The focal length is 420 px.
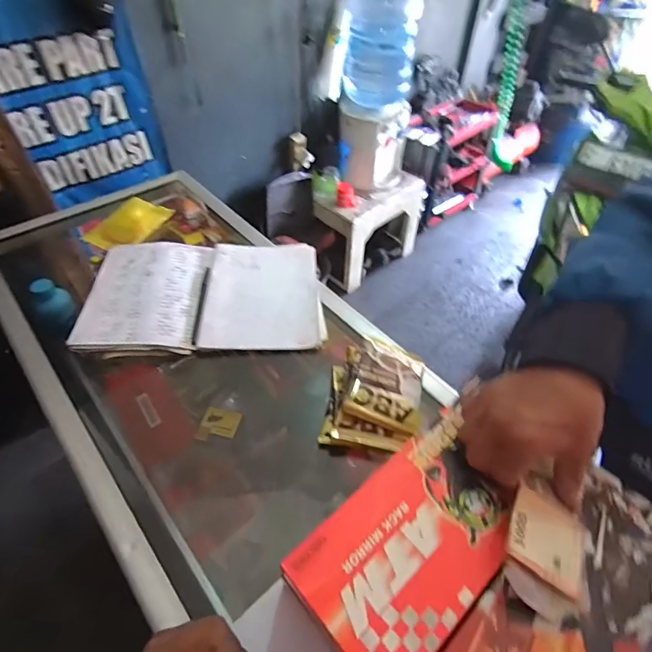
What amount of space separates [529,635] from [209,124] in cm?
156.9

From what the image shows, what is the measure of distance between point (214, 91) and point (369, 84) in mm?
615

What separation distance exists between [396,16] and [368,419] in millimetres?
1566

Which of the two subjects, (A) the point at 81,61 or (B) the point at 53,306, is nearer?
(B) the point at 53,306

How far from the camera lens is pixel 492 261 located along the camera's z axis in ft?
7.522

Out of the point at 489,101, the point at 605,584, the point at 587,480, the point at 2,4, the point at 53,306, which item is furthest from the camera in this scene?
the point at 489,101

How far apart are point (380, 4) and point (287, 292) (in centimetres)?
138.4

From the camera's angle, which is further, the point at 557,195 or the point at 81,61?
the point at 557,195

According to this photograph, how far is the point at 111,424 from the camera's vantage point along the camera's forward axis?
787 millimetres

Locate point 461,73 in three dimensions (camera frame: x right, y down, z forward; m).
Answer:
(0.726, -1.349, 2.244)

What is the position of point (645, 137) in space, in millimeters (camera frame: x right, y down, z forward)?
(861, -510, 1133)

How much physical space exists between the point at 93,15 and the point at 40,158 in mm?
396

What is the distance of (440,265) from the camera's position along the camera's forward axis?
7.439 feet

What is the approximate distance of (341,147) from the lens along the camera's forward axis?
5.786 ft

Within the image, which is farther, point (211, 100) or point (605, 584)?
point (211, 100)

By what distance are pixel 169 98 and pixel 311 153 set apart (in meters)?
0.595

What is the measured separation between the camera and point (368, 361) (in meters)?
0.488

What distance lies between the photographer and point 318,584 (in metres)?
0.309

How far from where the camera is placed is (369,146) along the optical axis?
1745 millimetres

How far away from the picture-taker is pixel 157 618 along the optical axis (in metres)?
0.351

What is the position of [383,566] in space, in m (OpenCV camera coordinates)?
(0.044, 0.183, 0.319)

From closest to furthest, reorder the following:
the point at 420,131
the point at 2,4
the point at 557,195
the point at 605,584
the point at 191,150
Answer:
the point at 605,584 → the point at 2,4 → the point at 557,195 → the point at 191,150 → the point at 420,131

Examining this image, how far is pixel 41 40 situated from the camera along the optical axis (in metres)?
1.033
